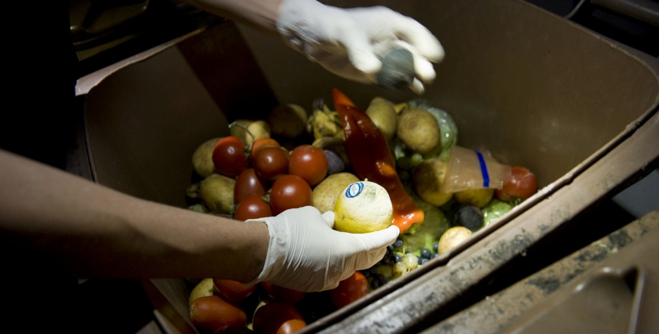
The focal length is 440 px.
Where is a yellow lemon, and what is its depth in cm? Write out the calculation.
Pixel: (363, 208)
Edges: (335, 216), (391, 201)
Size in pixels = √((391 - 335)² + (216 - 201)²) = 58 px
True size ≈ 7.6 cm
Distance from the camera = focal length × true size / size in pixels = 440 × 7.6 / 58 = 57.7 cm
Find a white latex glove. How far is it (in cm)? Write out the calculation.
Pixel: (317, 250)
Edges: (268, 253), (394, 240)
Size in pixels = √((394 - 268)² + (253 - 240)²) = 127 px
True size ≈ 15.0 cm
Distance from the camera = focal length × true size / size in pixels = 440 × 15.0 / 127 = 52.0 cm
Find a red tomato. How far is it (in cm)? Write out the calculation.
Pixel: (282, 293)
Edges: (261, 286), (302, 299)
Size in pixels = √((302 - 261)² + (299 - 286)²) = 43 px
True size ≈ 5.4 cm
Distance from the camera = focal length × true size / size in pixels = 440 × 5.4 / 43 = 55.3 cm
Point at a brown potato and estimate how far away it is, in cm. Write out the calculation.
Pixel: (331, 190)
Edges: (313, 206), (351, 173)
Size in pixels = √((351 - 313)² + (206 - 173)²) = 50 px
True size ≈ 7.3 cm
Distance from the camera = focal length × true size / size in pixels = 440 × 7.3 / 50 = 64.2 cm
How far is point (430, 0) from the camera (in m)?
0.752
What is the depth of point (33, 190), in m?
0.322
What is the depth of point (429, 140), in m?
0.730
